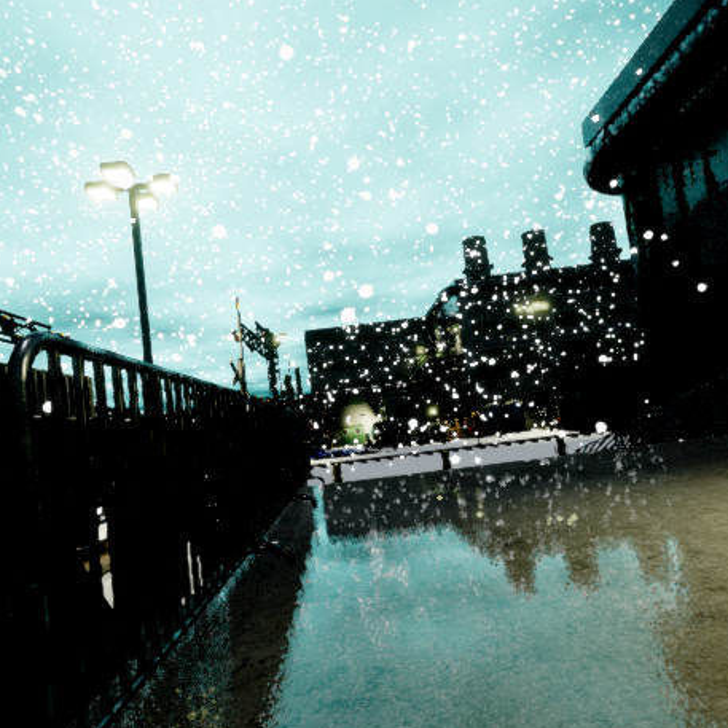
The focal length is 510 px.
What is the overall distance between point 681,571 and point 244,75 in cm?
1290

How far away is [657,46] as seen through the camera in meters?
12.5

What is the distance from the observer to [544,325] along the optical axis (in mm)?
49106

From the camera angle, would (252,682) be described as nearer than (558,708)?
No

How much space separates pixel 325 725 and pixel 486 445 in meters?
34.1

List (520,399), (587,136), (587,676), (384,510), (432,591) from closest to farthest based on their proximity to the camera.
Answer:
(587,676) < (432,591) < (384,510) < (587,136) < (520,399)

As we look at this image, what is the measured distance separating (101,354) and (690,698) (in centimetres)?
161

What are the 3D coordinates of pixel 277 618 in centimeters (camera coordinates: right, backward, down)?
(-34, -196, 102)

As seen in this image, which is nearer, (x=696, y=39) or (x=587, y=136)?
(x=696, y=39)

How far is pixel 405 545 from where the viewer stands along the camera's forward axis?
2.90 meters

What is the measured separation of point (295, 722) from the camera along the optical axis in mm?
1227

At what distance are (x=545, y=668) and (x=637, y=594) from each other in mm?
652

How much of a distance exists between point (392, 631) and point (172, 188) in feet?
51.6

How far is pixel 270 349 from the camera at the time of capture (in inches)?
1291

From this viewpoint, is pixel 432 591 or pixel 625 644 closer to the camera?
pixel 625 644

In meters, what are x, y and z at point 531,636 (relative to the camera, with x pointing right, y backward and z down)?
(0.52, -1.56, 0.86)

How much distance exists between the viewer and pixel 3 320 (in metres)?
20.7

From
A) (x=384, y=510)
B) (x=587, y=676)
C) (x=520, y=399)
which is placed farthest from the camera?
(x=520, y=399)

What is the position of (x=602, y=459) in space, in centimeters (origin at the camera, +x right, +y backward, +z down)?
(276, -589, 113)

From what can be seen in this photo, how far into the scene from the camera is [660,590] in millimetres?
1817

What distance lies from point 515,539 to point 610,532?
1.60 ft

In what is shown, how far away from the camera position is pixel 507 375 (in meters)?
48.4

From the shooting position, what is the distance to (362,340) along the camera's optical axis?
64775 millimetres
